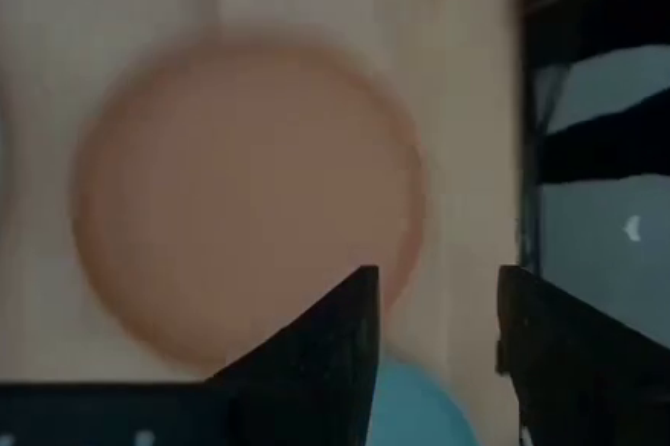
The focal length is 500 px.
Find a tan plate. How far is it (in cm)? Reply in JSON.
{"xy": [246, 200], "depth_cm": 27.8}
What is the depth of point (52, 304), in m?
0.24
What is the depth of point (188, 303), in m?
0.27
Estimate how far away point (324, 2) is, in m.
0.29
